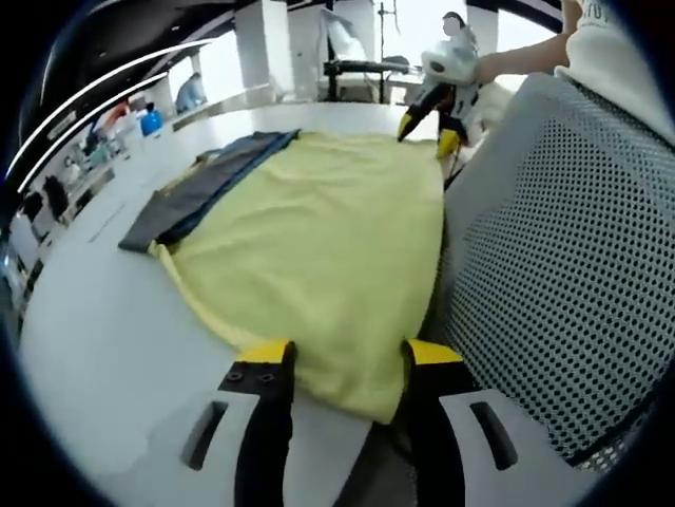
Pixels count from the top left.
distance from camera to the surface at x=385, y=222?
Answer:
19 cm
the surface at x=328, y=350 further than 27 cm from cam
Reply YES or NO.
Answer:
NO
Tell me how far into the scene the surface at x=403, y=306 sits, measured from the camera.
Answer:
13 cm
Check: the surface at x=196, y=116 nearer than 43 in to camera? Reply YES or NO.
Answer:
NO
